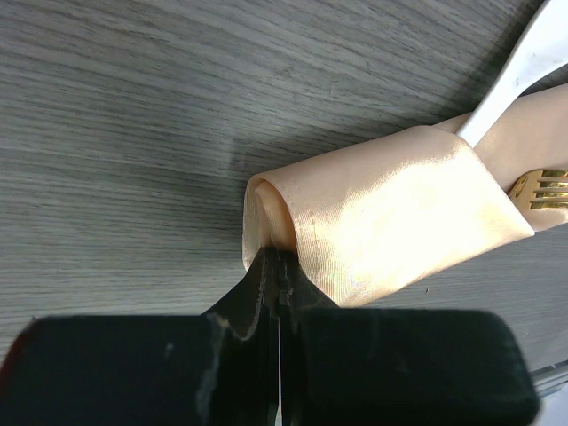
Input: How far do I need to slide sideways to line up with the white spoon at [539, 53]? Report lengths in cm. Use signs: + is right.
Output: +11.6
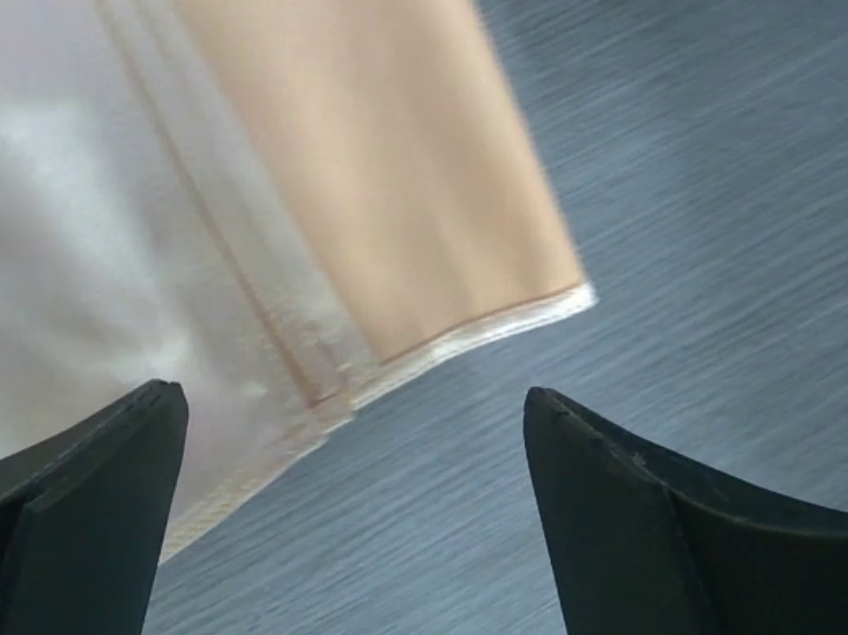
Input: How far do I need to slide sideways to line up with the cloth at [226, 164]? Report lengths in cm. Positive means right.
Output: -3.2
